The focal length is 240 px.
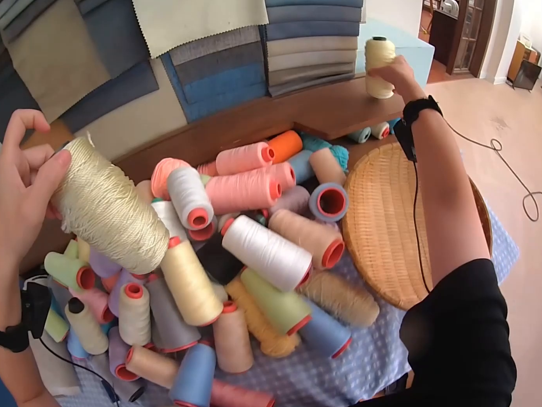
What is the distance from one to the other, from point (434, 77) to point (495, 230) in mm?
3267

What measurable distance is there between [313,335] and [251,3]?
0.540m

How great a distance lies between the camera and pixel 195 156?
45.2 centimetres

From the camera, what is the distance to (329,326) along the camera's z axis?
29.8 cm

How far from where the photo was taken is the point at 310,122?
0.441 meters

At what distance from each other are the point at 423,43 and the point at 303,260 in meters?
0.898

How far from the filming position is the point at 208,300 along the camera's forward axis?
10.34 inches

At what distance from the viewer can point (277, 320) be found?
28.0 cm

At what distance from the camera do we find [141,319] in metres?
0.269

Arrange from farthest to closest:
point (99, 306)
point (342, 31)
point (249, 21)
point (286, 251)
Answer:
point (342, 31) → point (249, 21) → point (99, 306) → point (286, 251)

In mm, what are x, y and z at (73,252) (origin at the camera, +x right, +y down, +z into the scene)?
(-398, 102, 353)

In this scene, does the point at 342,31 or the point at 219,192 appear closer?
the point at 219,192

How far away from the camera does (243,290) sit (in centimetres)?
31.1

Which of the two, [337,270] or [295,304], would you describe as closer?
[295,304]

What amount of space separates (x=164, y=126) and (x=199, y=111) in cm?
8.7

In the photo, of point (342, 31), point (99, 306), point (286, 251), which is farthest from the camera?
point (342, 31)

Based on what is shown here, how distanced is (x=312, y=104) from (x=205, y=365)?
1.654 ft

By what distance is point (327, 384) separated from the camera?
27.5 cm

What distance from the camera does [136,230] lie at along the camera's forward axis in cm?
17.3

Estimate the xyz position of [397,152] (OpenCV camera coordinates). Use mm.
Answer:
(246, -99, 415)

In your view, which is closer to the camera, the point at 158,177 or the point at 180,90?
the point at 158,177

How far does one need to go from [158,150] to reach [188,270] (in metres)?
0.326

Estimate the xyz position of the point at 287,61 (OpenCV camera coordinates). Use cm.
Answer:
(3.5, -30.6, 45.5)
